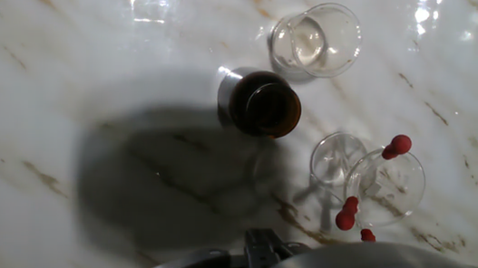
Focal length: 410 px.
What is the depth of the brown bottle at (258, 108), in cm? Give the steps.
Actual size ≈ 5.3 cm
Edge pixels: (256, 135), (262, 70)
Apparent size = √((262 − 256)² + (135 − 70)²) = 65 px
Depth = focal length × actual size ÷ apparent size = 410 × 5.3 ÷ 65 = 33.4 cm
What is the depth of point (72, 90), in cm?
39.3
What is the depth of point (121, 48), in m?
0.388
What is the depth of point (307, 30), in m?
0.399
